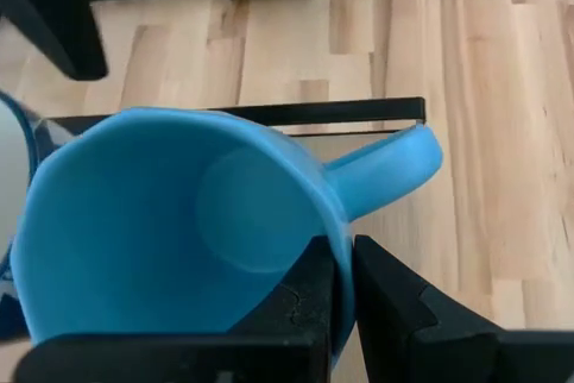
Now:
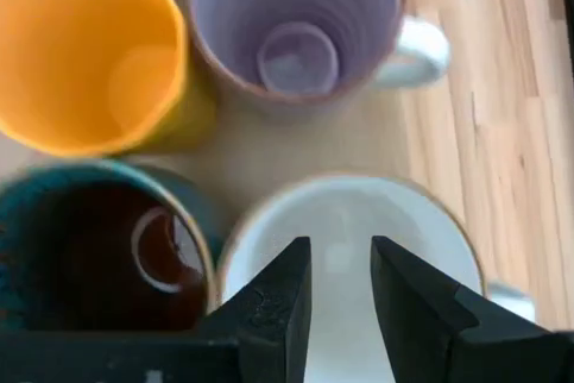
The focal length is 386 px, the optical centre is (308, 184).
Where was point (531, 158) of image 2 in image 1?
out of view
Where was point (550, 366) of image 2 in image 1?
on the gripper
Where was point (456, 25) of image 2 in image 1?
[548, 304]
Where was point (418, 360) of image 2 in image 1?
on the gripper
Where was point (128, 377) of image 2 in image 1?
on the gripper
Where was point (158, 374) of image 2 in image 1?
on the gripper
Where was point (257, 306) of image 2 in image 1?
on the gripper
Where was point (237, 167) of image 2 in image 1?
out of view
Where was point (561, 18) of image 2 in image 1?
out of view
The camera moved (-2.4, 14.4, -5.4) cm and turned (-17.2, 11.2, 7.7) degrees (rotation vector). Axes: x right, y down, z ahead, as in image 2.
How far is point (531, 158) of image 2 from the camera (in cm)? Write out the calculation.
In image 1: out of view, so can't triangulate
Depth by eye ≈ 41.0 cm
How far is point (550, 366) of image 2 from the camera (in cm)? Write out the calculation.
In image 1: it moves with the camera, so can't triangulate
Depth by eye ≈ 3.9 cm
